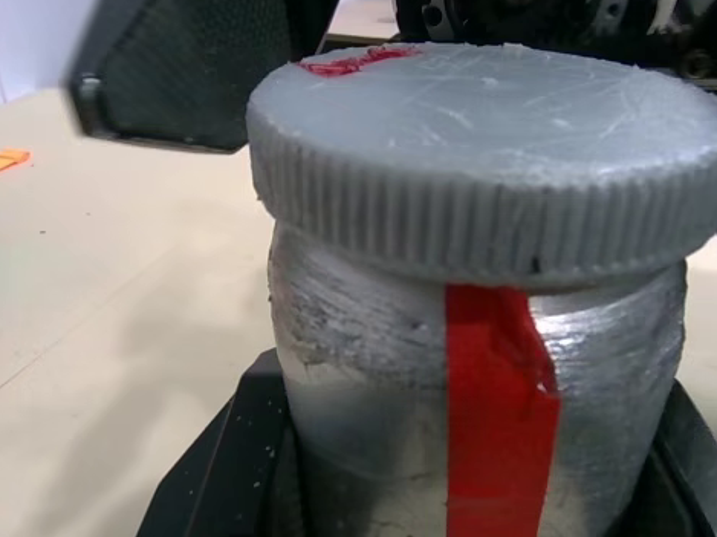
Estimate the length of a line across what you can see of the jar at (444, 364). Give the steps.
Physical span ≈ 4.2 cm
Endpoints: (282, 364), (678, 364)
Span in the image = 678 - 282 = 396 px
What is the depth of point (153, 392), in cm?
29.9
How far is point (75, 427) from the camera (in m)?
0.277
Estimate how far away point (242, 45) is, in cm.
8.1
